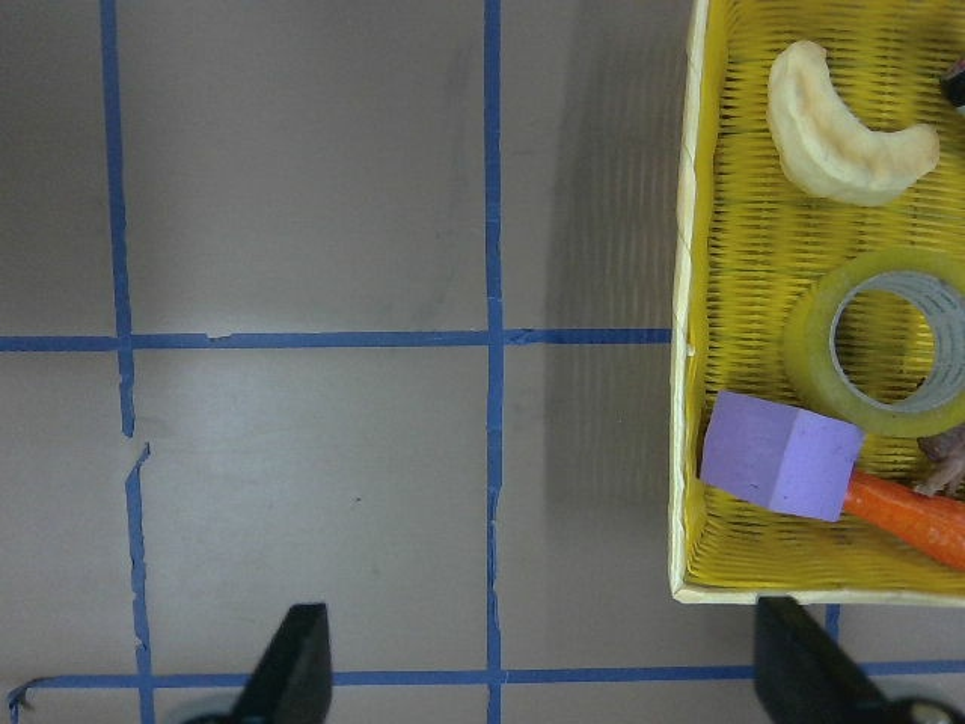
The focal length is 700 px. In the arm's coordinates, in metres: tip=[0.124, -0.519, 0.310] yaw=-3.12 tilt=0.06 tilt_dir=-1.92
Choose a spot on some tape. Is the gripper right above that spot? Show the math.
Tape: pixel (923, 278)
Spot straight below the gripper: (497, 429)
Offset right in the picture ~ 0.249 m
Offset up in the picture ~ 0.090 m
Picture right, in the arm's axes = (cos(yaw), sin(yaw)) = (cos(-3.12), sin(-3.12)) = (-1.000, -0.022)
Picture up, in the arm's axes = (-sin(yaw), cos(yaw)) = (0.022, -1.000)
Move = offset right * picture right + offset up * picture up = 0.249 * (-1.000, -0.022) + 0.090 * (0.022, -1.000) = (-0.247, -0.095) m
Target = tip + move = (0.124, -0.519) + (-0.247, -0.095) = (-0.123, -0.614) m
Distance to move = sqrt((-0.247)**2 + (-0.095)**2) = 0.265 m
Lined up (within 0.02 m)? 0.265 >= 0.02, so no
